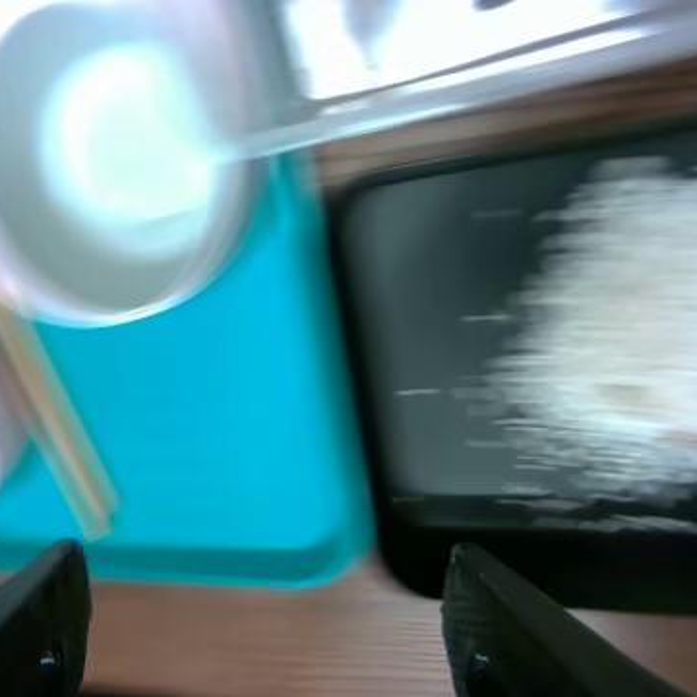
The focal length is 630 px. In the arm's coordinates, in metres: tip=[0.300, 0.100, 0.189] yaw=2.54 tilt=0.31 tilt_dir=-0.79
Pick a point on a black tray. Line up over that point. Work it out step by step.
Black tray: pixel (438, 225)
Where the gripper would land: (402, 269)
Error right in the image ≈ 0.013 m
Error up in the image ≈ 0.020 m
Image right, in the arm's axes = (cos(yaw), sin(yaw)) = (cos(2.54), sin(2.54)) = (-0.824, 0.566)
Image up, in the arm's axes = (-sin(yaw), cos(yaw)) = (-0.566, -0.824)
Move = error right × image right + error up × image up = 0.013 × (-0.824, 0.566) + 0.020 × (-0.566, -0.824) = (-0.022, -0.009) m
Goal = tip + move = (0.300, 0.100) + (-0.022, -0.009) = (0.278, 0.091) m
Length of the move = √((-0.022)² + (-0.009)²) = 0.024 m
Lined up to begin with (within 0.02 m)? 0.024 ≥ 0.02, so no
